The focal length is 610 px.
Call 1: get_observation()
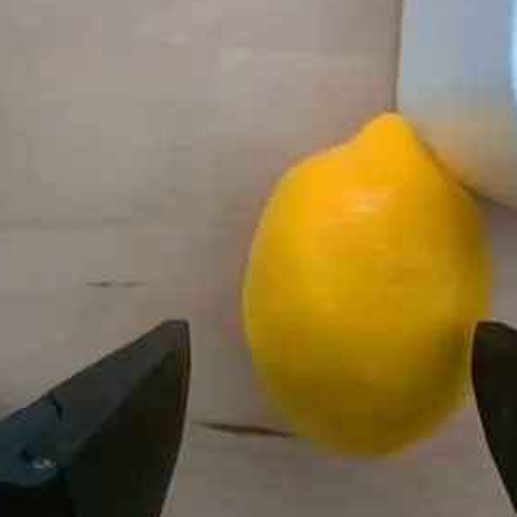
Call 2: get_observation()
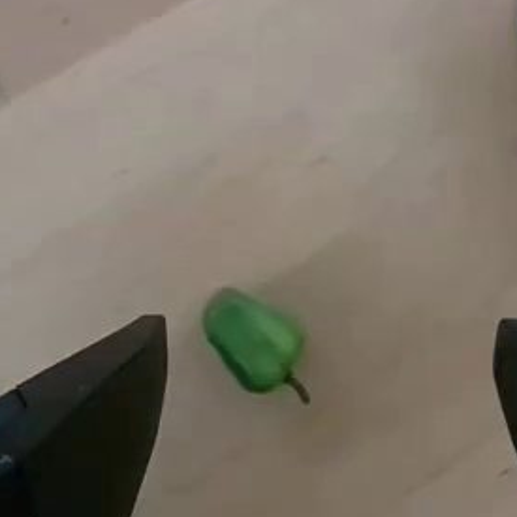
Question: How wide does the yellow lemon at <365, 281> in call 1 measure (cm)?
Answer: 5.5

